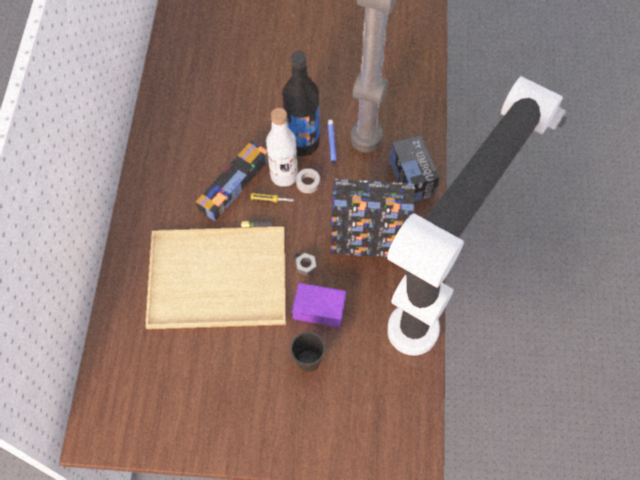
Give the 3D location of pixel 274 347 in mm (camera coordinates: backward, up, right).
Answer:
(-1624, -216, -91)

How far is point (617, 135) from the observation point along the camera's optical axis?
2605mm

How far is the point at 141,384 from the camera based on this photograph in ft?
5.224

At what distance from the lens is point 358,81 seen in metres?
1.645

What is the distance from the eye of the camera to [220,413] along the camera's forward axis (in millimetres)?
1566

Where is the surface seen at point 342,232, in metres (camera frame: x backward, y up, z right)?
(-1.621, 0.015, 0.045)

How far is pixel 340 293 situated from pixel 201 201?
365mm

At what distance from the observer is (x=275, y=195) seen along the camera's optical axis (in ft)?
5.774

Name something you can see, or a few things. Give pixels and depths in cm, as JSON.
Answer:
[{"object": "tray", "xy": [216, 278], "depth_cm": 168.8}, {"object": "cup", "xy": [307, 351], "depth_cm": 161.6}]

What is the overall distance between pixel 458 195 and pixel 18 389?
0.796 metres

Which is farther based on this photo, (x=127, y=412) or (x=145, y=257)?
(x=145, y=257)

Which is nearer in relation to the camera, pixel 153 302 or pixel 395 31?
pixel 153 302

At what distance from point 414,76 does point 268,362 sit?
0.775 metres

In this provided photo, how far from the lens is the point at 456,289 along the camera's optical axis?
2.372 m

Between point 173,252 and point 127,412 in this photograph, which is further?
point 173,252

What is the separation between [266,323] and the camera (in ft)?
5.374

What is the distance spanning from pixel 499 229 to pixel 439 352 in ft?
3.055

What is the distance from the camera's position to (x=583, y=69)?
2.722 metres
